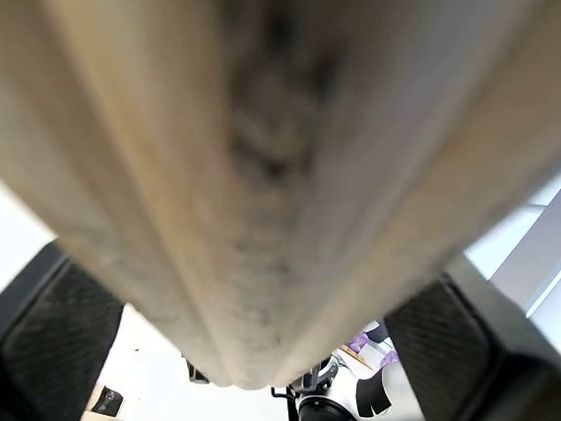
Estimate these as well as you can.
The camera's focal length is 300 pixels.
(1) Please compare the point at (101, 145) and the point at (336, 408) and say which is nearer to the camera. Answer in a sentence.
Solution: The point at (101, 145) is the nearer one.
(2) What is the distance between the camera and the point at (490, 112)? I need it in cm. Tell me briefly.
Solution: Somewhere near 3.7 centimetres.
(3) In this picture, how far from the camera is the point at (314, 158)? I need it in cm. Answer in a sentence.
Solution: I'd estimate 3.8 centimetres.
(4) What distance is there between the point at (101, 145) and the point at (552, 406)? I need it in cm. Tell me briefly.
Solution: Around 6.9 centimetres, point to point.
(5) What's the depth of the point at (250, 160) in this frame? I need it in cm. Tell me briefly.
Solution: Estimated at 3.7 centimetres.
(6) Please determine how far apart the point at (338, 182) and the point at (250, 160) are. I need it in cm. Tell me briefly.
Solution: Approximately 1.2 centimetres.
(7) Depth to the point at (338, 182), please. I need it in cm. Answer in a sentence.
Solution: It's roughly 4.1 centimetres from the lens.
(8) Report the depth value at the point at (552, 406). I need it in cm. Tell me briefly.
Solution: Somewhere near 4.1 centimetres.
